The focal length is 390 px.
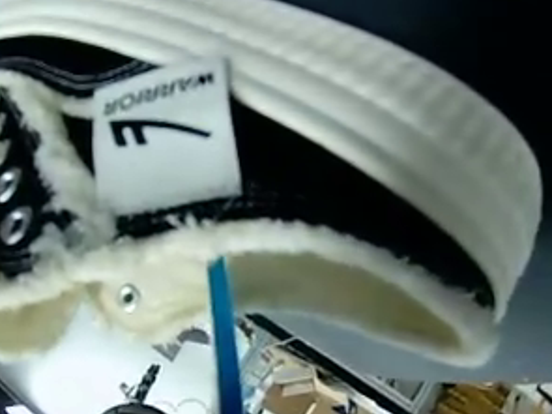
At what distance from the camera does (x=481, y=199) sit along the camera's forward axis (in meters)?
0.079

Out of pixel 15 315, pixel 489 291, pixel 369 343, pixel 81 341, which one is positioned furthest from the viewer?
pixel 81 341

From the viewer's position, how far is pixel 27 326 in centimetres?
11.2

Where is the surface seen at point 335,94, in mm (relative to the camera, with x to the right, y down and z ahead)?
(13, -25, 84)

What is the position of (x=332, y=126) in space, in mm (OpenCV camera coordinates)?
(12, -18, 83)

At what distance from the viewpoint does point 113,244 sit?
0.078 m

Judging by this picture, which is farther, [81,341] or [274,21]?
[81,341]

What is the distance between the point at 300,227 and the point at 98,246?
0.042m

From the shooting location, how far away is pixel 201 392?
9.792 feet

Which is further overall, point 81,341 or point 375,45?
point 81,341

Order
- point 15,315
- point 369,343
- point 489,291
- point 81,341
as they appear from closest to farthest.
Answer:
1. point 489,291
2. point 15,315
3. point 369,343
4. point 81,341

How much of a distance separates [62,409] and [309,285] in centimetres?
401.6

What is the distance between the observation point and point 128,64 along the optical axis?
95mm

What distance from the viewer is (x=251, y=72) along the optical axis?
0.089 m

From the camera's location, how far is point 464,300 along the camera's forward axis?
0.254 feet

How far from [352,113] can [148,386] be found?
1.949 metres

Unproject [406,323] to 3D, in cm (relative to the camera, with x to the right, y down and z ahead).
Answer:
(4.0, 3.3, 11.1)

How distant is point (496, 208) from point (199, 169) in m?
0.066

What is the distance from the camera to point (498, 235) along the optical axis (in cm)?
8.0

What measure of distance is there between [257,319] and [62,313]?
130.2 centimetres

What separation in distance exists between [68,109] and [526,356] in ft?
0.766

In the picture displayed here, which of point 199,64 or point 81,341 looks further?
point 81,341

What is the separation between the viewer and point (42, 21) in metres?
0.106
